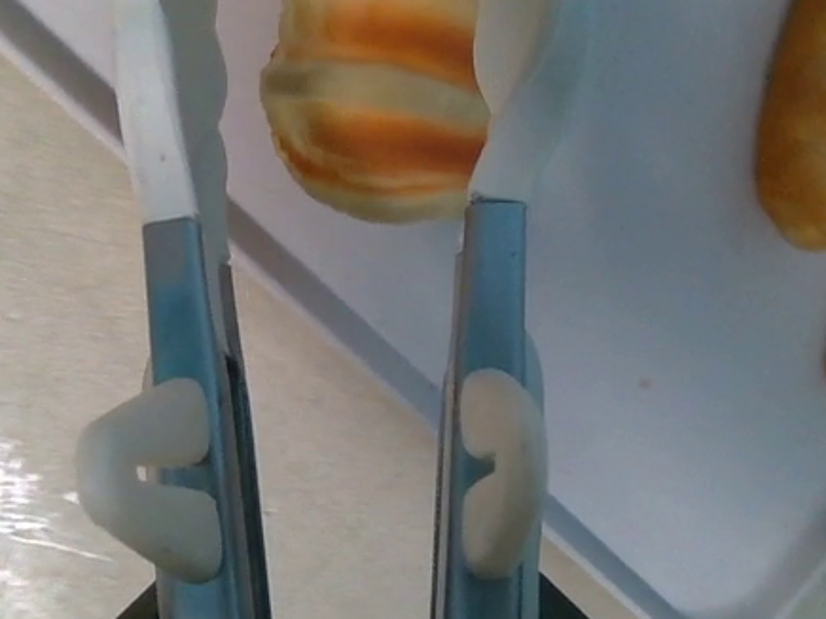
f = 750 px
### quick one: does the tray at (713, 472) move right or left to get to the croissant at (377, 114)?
left

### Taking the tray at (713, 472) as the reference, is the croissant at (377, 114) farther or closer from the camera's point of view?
closer

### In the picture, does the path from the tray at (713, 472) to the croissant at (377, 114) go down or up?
up

